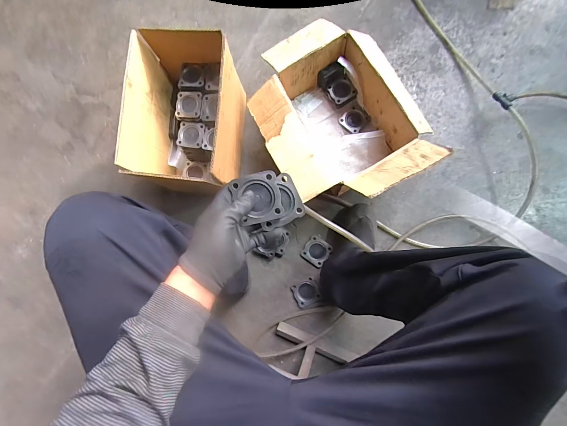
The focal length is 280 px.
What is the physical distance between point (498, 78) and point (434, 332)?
0.801m

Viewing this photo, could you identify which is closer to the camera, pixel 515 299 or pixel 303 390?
pixel 515 299

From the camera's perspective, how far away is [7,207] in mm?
914

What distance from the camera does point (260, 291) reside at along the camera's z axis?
0.813 metres

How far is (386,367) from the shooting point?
34.9 centimetres

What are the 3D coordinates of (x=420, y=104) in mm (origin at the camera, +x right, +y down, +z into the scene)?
(387, -306, 804)

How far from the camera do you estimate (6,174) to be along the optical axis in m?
0.938

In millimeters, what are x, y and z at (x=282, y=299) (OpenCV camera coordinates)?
(-2, 245, 801)

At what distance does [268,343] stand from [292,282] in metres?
0.185

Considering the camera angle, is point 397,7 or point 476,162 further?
point 397,7

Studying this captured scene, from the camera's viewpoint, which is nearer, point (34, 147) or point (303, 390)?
point (303, 390)

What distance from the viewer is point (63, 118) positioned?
3.121 feet

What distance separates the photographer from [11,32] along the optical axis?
1010 millimetres

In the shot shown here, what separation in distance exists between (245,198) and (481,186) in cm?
67.1

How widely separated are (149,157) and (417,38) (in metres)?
0.828

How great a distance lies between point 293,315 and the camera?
0.767 metres

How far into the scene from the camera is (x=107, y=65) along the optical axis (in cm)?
93.7

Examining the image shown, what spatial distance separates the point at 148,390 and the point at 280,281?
546 mm

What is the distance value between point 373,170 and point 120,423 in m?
0.573

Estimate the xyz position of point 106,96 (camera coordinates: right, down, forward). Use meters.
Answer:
(-0.584, -0.382, 0.935)

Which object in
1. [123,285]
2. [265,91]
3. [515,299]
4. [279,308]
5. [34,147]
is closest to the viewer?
[515,299]

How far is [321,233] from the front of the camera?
2.591ft

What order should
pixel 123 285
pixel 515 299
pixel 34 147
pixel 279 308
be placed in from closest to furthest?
pixel 515 299, pixel 123 285, pixel 279 308, pixel 34 147
